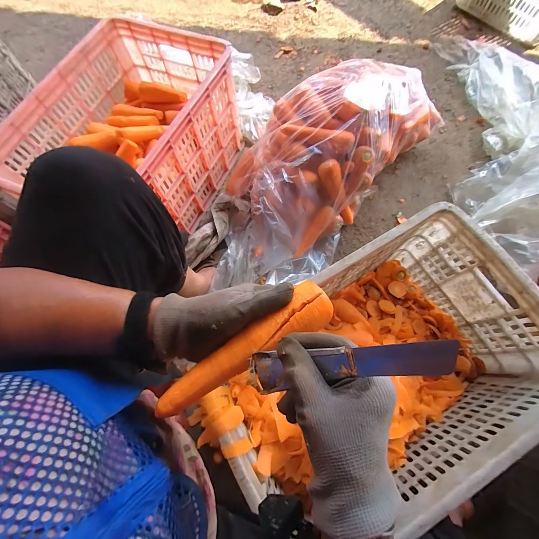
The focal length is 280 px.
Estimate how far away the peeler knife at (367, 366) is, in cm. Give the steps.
Edges: (252, 373), (456, 360)
Actual size across the line of sight ≈ 15.7 cm
Size in pixels = √((456 − 252)² + (373 − 360)²) = 204 px
Depth = focal length × actual size ÷ size in pixels = 280 × 15.7 ÷ 204 = 21.5 cm
